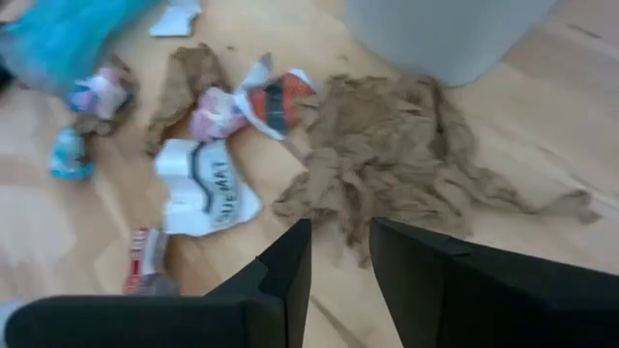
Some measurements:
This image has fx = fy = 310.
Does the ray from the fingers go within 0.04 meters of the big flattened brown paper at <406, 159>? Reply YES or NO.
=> NO
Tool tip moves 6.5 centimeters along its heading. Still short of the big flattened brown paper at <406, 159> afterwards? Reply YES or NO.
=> YES
